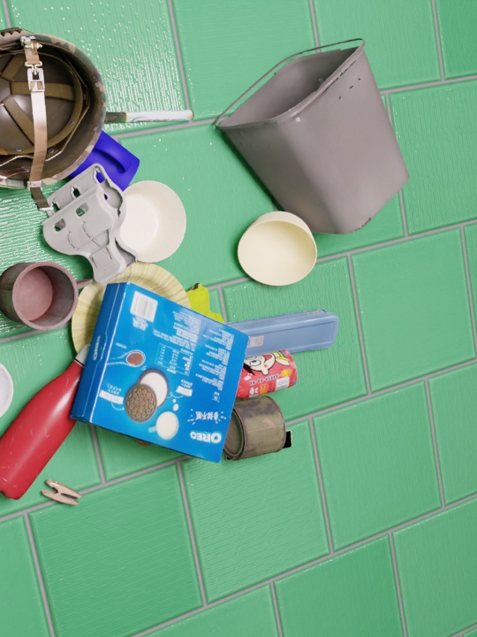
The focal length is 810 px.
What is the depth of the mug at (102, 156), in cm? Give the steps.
Edges: (104, 131), (70, 178)
Actual span ≈ 8.0 cm
Apparent span = √((104 − 70)² + (178 − 131)²) = 58 px
Depth = focal length × actual span ÷ apparent span = 810 × 8.0 ÷ 58 = 111.7 cm
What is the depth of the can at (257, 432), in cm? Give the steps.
Edges: (224, 444), (291, 444)
Actual span ≈ 10.4 cm
Apparent span = 291 − 224 = 67 px
Depth = focal length × actual span ÷ apparent span = 810 × 10.4 ÷ 67 = 125.7 cm
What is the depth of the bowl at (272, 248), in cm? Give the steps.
Edges: (236, 250), (317, 250)
Actual span ≈ 12.5 cm
Apparent span = 317 − 236 = 81 px
Depth = focal length × actual span ÷ apparent span = 810 × 12.5 ÷ 81 = 125.0 cm
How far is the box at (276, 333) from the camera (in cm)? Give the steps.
Edges: (234, 328), (335, 315)
Actual span ≈ 16.4 cm
Apparent span = √((335 − 234)² + (328 − 315)²) = 102 px
Depth = focal length × actual span ÷ apparent span = 810 × 16.4 ÷ 102 = 130.2 cm
